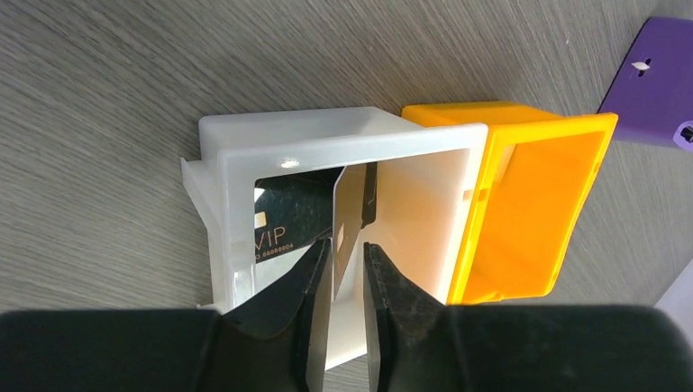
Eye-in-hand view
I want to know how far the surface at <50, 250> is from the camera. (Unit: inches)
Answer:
It's about 6.9 inches away.
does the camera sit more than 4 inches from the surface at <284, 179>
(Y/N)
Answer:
Y.
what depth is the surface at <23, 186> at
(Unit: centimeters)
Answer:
Looks like 16.1 centimeters.
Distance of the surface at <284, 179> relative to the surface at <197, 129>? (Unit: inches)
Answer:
Around 1.9 inches, point to point.
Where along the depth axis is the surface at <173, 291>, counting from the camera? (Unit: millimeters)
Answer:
Approximately 216 millimeters.
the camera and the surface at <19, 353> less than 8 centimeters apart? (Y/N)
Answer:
Y.
